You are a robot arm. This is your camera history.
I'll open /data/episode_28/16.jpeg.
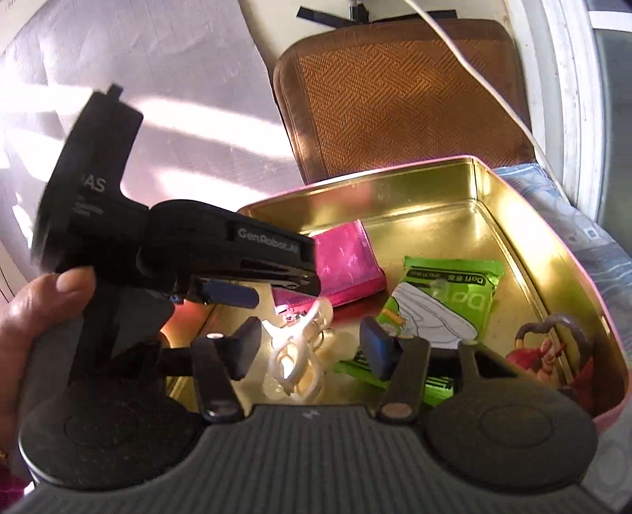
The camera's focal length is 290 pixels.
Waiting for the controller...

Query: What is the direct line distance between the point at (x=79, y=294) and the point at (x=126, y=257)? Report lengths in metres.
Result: 0.025 metres.
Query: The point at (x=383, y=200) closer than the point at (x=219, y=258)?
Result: No.
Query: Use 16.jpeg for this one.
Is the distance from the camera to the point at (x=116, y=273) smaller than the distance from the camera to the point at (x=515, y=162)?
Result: Yes.
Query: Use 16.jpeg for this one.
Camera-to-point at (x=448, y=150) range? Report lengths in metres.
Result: 0.348 metres.
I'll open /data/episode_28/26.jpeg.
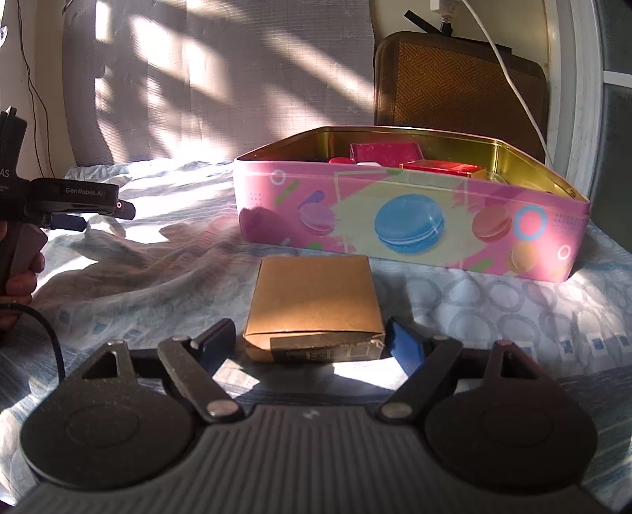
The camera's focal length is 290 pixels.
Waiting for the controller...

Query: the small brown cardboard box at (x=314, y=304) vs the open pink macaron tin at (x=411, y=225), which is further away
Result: The open pink macaron tin.
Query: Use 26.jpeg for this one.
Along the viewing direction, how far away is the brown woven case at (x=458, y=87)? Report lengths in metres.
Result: 0.398 metres.
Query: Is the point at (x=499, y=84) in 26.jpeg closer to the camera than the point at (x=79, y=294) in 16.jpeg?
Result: No.
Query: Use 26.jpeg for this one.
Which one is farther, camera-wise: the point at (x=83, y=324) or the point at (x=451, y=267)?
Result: The point at (x=451, y=267).
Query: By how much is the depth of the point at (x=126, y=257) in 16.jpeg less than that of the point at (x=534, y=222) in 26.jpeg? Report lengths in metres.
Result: 0.057 metres.
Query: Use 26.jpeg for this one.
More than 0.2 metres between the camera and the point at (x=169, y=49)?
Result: Yes.
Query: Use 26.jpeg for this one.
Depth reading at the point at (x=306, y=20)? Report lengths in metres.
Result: 0.393 metres.
